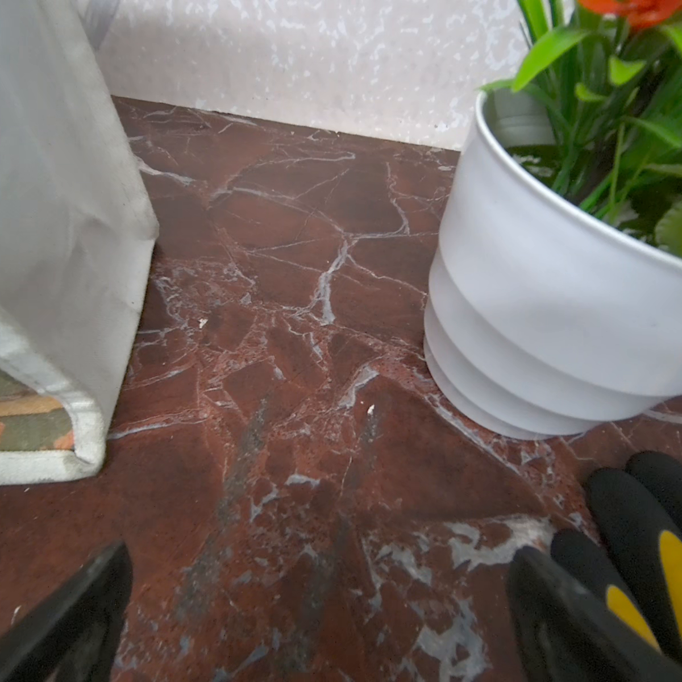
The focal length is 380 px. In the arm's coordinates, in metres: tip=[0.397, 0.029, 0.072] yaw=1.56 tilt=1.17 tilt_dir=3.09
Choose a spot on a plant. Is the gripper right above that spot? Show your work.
Plant: pixel (581, 307)
Going straight down, the gripper lands at: (300, 606)
Error right in the image: about 0.075 m
Error up in the image: about 0.059 m
Image right, in the arm's axes = (cos(yaw), sin(yaw)) = (cos(1.56), sin(1.56)) = (0.011, 1.000)
Image up, in the arm's axes = (-sin(yaw), cos(yaw)) = (-1.000, 0.011)
Move = error right * image right + error up * image up = 0.075 * (0.011, 1.000) + 0.059 * (-1.000, 0.011) = (-0.058, 0.076) m
Target = tip + move = (0.397, 0.029) + (-0.058, 0.076) = (0.339, 0.105) m
Length of the move = sqrt((-0.058)^2 + 0.076^2) = 0.096 m
Lined up (within 0.02 m)? 0.096 >= 0.02, so no
